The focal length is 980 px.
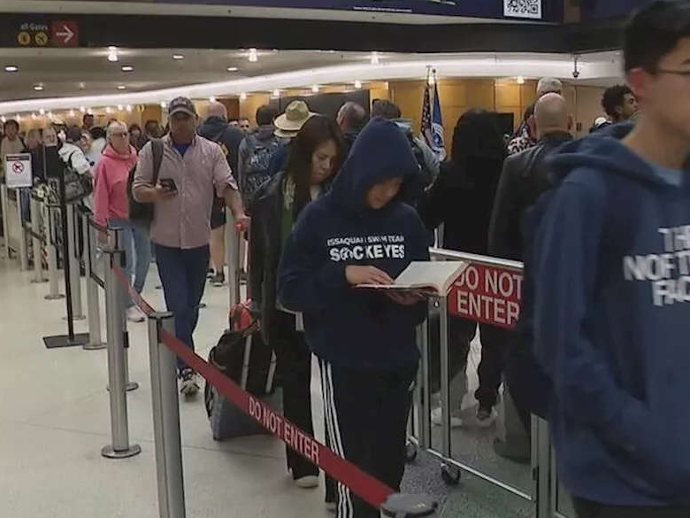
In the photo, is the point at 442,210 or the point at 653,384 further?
the point at 442,210

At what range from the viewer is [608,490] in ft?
5.51

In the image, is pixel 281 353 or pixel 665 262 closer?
pixel 665 262

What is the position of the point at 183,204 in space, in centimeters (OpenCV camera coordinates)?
(-92, -31, 564)

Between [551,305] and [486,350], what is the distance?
3.14m

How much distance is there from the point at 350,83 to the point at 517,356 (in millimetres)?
20242

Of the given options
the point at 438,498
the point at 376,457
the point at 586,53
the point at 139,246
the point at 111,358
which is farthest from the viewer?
the point at 586,53

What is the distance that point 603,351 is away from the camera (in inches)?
65.3

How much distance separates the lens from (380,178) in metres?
2.87

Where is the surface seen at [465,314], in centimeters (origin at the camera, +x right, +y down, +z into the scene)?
(52, 24, 416)

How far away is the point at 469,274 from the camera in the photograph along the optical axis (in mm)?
4025

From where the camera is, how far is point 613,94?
4.18 metres

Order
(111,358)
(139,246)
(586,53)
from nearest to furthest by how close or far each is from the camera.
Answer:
(111,358) < (139,246) < (586,53)

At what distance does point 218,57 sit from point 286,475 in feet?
48.2

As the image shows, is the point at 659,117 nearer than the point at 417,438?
Yes

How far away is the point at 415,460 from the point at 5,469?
1.99 m

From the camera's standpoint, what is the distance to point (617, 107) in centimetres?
422

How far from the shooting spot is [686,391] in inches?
64.3

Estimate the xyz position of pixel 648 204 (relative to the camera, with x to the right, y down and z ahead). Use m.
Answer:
(0.51, -0.09, 1.63)

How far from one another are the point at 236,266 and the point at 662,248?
6293 mm

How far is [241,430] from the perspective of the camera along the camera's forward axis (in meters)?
5.11

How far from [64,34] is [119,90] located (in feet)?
67.6

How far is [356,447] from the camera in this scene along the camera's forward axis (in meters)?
3.04
